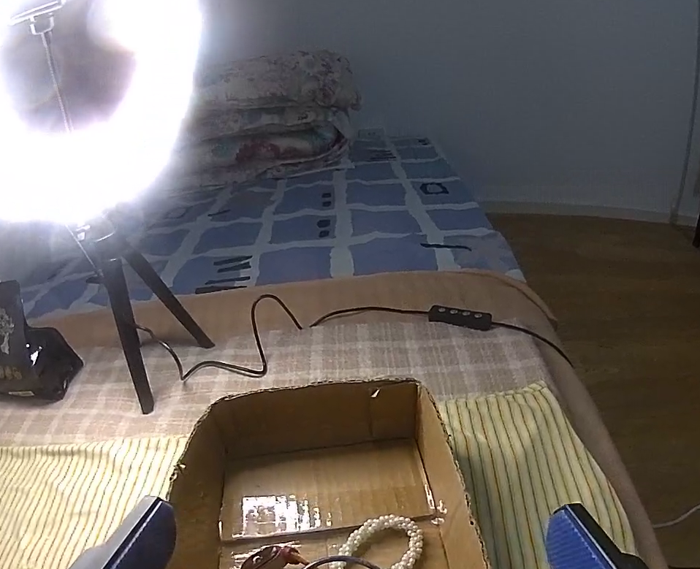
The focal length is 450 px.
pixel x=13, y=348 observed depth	1.3 feet
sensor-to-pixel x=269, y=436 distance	1.1 feet
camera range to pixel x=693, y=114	4.6 feet
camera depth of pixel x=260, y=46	4.6 feet
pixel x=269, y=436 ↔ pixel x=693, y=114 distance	6.7 feet
